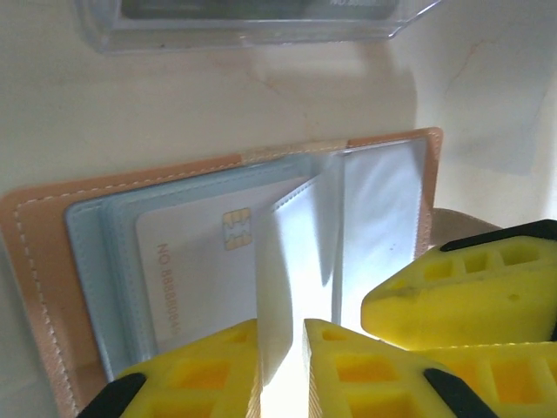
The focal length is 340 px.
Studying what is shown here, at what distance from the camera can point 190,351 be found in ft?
0.239

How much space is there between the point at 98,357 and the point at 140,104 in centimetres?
6.6

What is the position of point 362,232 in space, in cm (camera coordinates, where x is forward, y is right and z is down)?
(13.7, 3.3, 1.0)

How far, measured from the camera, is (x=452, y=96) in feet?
0.537

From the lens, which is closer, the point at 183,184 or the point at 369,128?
the point at 183,184

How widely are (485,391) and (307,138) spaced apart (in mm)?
85

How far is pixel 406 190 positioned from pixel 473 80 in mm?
75

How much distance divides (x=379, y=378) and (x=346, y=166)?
74mm

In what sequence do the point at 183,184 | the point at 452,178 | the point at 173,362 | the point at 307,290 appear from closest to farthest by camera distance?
the point at 173,362 < the point at 183,184 < the point at 307,290 < the point at 452,178

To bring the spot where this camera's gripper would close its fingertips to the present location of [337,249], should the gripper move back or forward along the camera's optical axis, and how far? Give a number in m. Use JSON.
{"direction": "forward", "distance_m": 0.039}

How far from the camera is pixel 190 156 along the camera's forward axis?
0.096 m

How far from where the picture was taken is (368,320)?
0.121m

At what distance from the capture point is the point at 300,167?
111mm

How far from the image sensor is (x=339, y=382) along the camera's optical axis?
6.1cm

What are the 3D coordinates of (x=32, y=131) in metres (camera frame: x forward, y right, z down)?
(0.073, -0.053, -0.017)

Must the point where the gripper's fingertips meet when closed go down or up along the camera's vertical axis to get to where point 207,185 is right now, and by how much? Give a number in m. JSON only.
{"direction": "up", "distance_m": 0.041}

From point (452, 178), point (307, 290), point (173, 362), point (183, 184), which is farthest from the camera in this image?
point (452, 178)

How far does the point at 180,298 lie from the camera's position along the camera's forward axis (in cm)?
9.2

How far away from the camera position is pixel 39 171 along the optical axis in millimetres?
76

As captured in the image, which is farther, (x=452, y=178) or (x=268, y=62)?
(x=452, y=178)

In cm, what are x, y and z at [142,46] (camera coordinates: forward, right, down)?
(8.1, -3.3, -3.9)

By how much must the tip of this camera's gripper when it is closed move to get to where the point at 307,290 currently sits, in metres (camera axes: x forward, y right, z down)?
(0.032, 0.009, -0.005)

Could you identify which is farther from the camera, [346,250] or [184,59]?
[346,250]

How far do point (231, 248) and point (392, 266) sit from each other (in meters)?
0.087

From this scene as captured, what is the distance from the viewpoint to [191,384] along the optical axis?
0.235 feet

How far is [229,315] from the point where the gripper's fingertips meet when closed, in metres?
0.020
